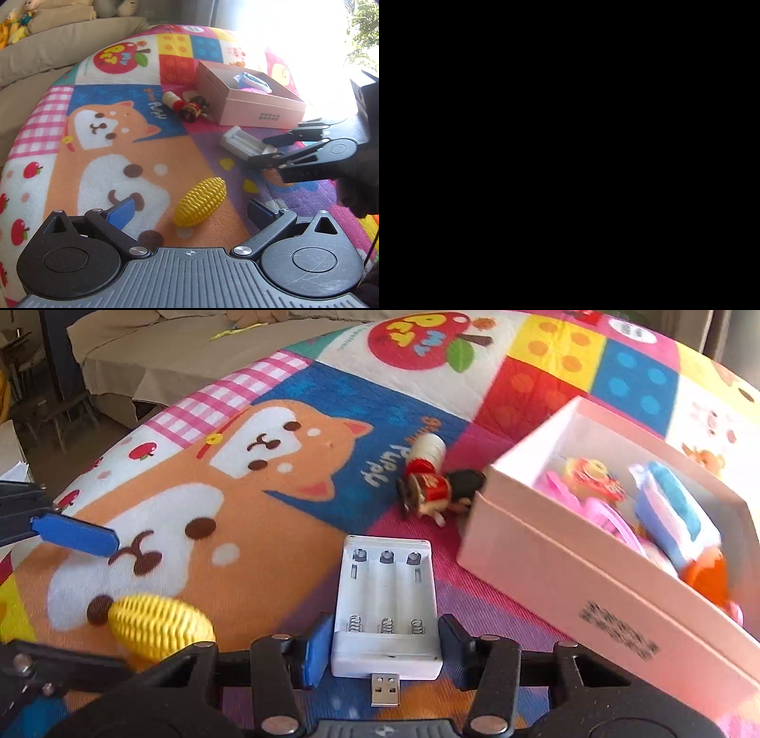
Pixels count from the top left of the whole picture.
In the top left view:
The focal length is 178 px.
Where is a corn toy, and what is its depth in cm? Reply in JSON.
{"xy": [200, 202], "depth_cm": 15.4}
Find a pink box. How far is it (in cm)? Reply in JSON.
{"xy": [251, 104], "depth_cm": 28.5}
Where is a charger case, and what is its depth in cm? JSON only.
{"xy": [244, 144], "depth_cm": 24.2}
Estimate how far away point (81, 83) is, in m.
0.316
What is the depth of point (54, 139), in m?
0.216
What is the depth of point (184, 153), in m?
0.244
